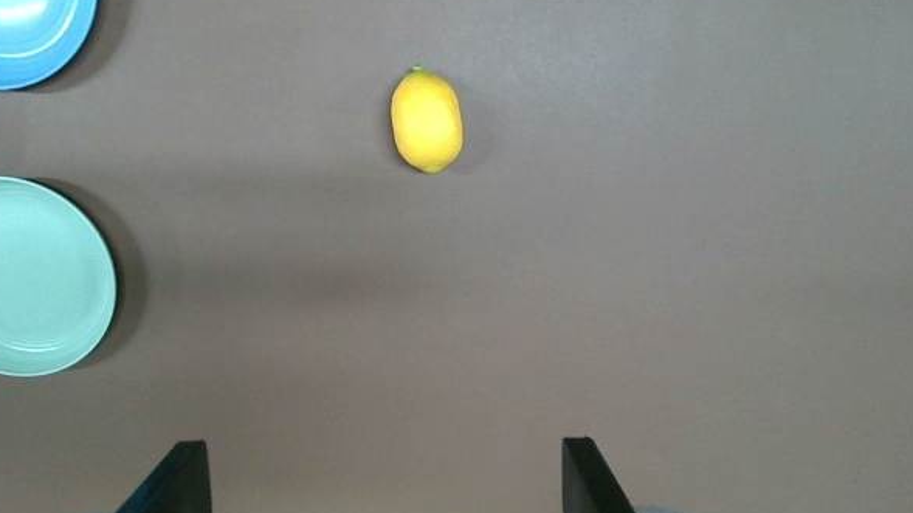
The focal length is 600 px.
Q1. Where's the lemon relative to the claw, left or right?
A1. right

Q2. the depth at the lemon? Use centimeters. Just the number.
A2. 50.7

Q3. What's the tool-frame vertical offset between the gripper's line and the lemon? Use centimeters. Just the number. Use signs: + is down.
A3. -10.3

